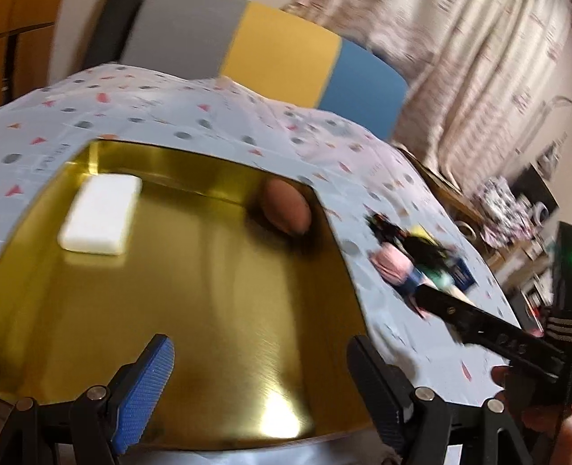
[INFO] depth of the tray located at (176, 315): 19.8cm.
[INFO] the spotted cloth located at (131, 98) distance from lens: 45.2cm.
[INFO] distance camera to the spot at (155, 290): 20.5cm.
